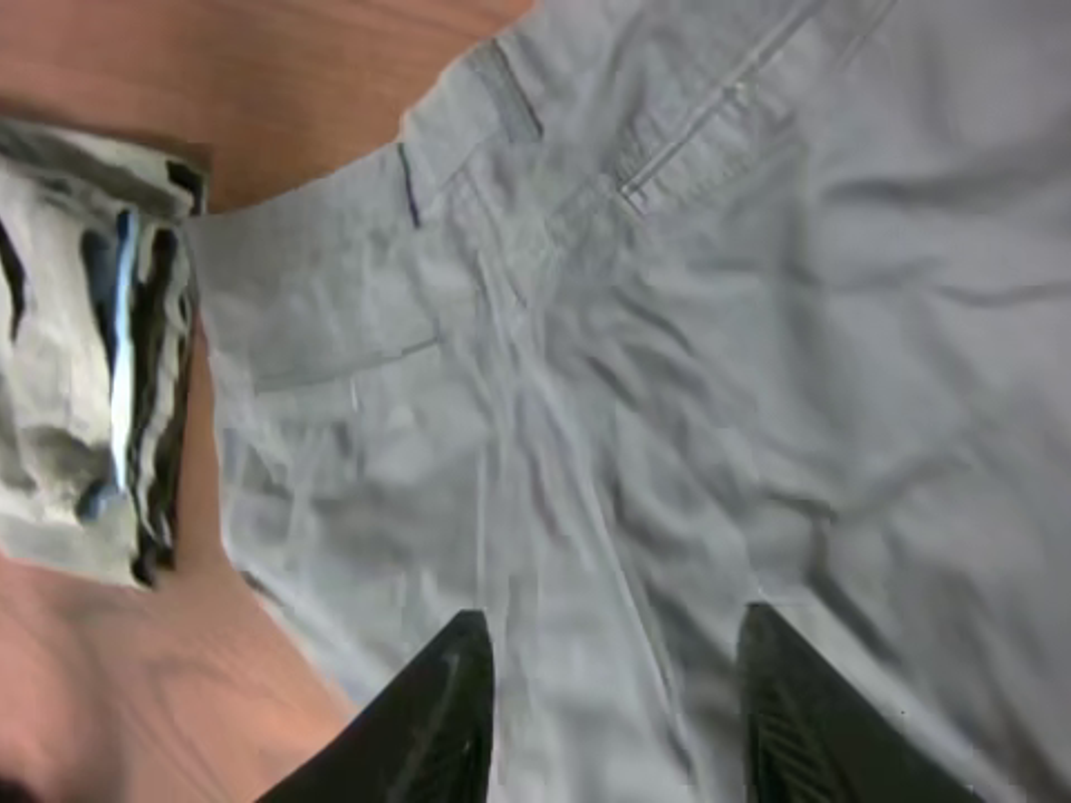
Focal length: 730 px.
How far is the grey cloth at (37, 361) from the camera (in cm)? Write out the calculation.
Actual span ≈ 29.2 cm
Opposite edges: (23, 558), (54, 131)
Span in the image = sqrt((54 - 23)^2 + (558 - 131)^2) = 428 px
Distance = focal length * actual span / span in the image = 730 * 29.2 / 428 = 49.8 cm
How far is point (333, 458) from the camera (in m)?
0.40
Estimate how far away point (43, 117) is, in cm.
50.1
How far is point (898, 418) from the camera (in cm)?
27.5
